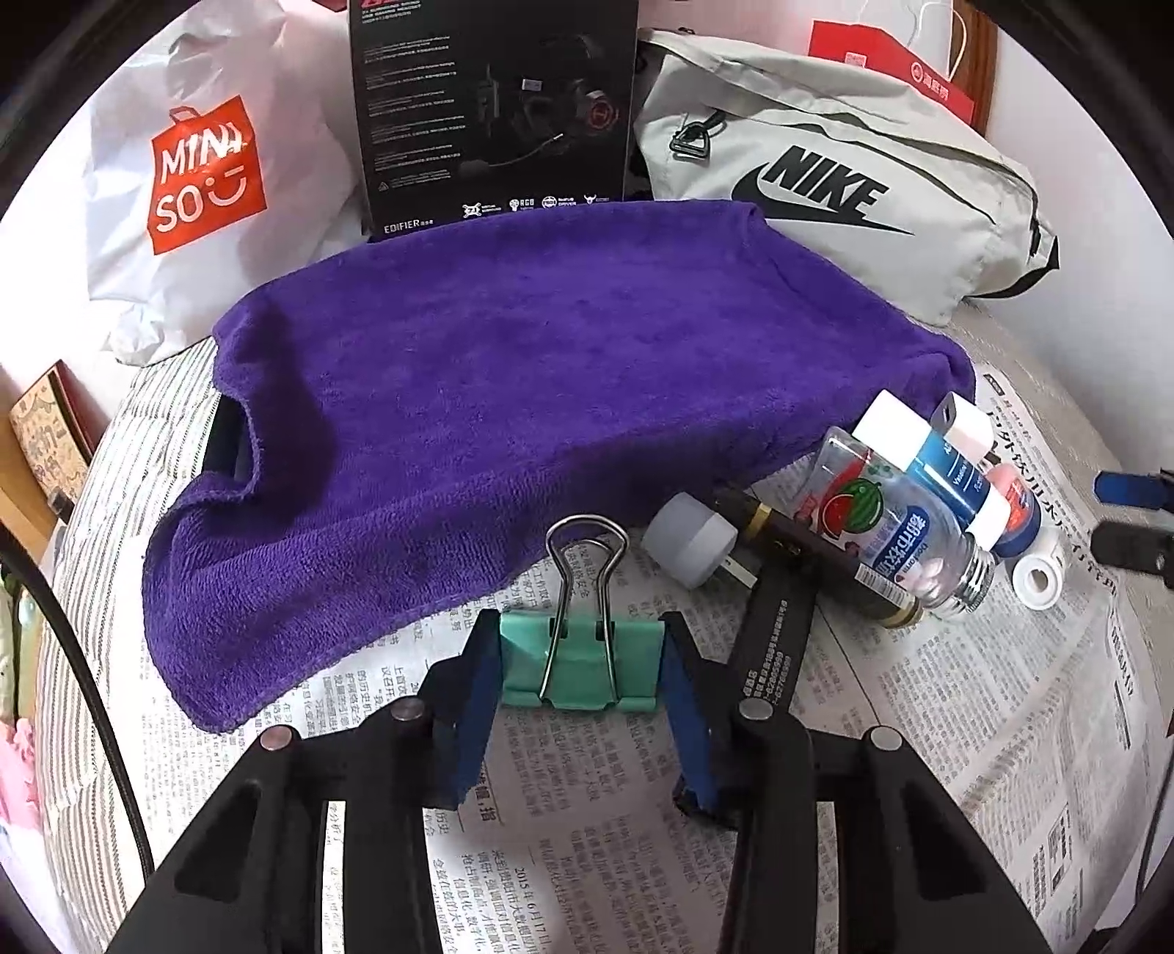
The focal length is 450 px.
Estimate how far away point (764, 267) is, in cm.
25.4
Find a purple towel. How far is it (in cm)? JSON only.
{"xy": [513, 410], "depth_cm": 17.1}
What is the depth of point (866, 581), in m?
0.112
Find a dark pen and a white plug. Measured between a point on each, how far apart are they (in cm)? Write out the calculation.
Dark pen: pixel (815, 557), depth: about 12.0 cm
White plug: pixel (690, 539), depth: about 12.3 cm
Difference across the image: about 3.9 cm
Depth difference = 12.3 - 12.0 = 0.3 cm
Total distance = sqrt(difference across the image^2 + depth difference^2) = sqrt(3.9^2 + 0.3^2) = 3.9 cm
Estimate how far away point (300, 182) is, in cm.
19.2
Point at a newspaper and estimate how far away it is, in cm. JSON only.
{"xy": [602, 807], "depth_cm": 9.7}
